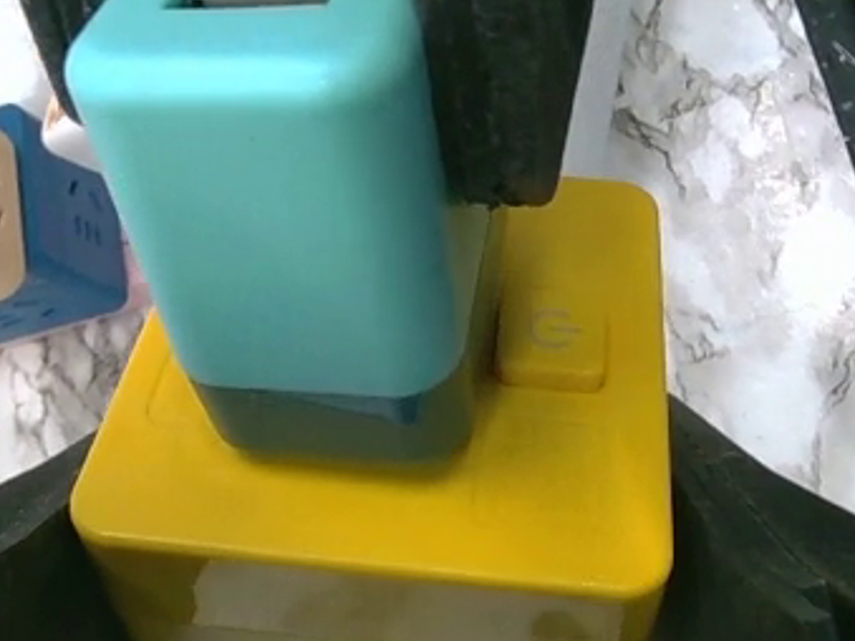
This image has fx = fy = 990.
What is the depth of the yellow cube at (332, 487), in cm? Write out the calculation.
Real size ≈ 5.8 cm
Edges: (76, 487), (669, 487)
Size in pixels = 669 - 76 = 593 px
Depth = focal length × real size / size in pixels = 990 × 5.8 / 593 = 9.7 cm
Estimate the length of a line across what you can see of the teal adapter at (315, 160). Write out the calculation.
Real size ≈ 2.4 cm
Edges: (121, 215), (432, 127)
Size in pixels = √((432 - 121)² + (215 - 127)²) = 323 px
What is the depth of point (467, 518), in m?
0.092
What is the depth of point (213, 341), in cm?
8.2
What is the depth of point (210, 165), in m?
0.068
